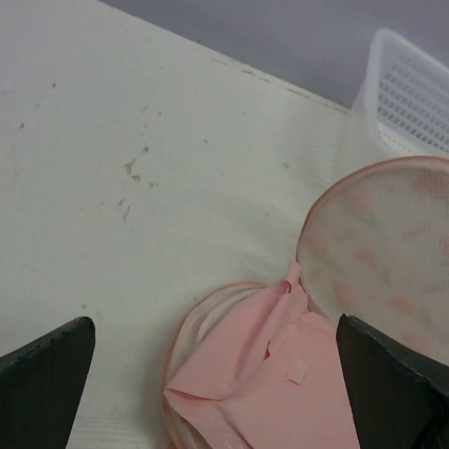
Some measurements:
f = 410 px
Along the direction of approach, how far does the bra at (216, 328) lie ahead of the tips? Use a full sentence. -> Ignoring sideways offset, the bra at (216, 328) is ahead of the fingertips along the gripper's axis by 0.072 meters.
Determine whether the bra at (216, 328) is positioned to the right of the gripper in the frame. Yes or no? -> No.
